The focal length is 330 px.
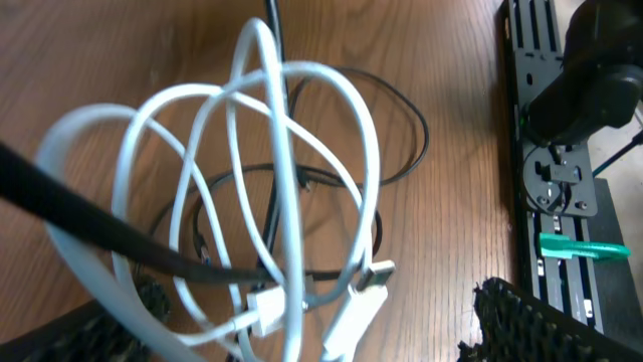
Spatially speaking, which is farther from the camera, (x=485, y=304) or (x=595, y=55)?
(x=595, y=55)

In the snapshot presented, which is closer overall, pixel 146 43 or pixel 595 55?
pixel 595 55

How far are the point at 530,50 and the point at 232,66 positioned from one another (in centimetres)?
35.9

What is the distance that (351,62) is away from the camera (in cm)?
41.0

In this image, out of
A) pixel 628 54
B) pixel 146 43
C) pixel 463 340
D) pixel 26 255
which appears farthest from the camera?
pixel 146 43

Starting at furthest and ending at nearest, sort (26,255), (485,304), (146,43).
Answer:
(146,43), (26,255), (485,304)

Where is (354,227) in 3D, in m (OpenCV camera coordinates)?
(0.030, 0.048, 0.334)

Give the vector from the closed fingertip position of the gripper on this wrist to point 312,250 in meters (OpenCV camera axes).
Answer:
(-0.011, 0.036, 0.230)

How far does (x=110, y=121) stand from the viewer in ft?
1.231

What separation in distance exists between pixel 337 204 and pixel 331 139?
3.04 inches

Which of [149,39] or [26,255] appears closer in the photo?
[26,255]

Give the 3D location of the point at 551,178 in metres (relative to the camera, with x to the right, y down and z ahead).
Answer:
(0.224, -0.003, 0.319)

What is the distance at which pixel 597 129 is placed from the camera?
11.72 inches

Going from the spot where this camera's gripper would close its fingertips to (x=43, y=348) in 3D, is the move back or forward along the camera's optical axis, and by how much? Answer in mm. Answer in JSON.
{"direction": "back", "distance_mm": 37}

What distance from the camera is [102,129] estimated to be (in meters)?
0.372

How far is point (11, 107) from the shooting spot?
0.383 metres

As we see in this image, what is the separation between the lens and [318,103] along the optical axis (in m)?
0.388

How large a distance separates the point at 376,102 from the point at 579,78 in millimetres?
193

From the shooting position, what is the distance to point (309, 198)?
344 millimetres

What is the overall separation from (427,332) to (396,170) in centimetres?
16.3

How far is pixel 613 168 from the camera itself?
0.342m

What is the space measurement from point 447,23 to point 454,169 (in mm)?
216

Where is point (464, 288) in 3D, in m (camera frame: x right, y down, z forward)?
(0.136, 0.104, 0.314)

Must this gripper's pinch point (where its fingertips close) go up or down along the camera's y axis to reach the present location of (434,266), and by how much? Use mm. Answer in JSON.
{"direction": "down", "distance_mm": 51}

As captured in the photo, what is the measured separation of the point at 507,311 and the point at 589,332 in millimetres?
20

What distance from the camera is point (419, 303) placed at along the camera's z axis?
30.9 centimetres

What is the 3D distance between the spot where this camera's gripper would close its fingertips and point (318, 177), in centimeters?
26.1
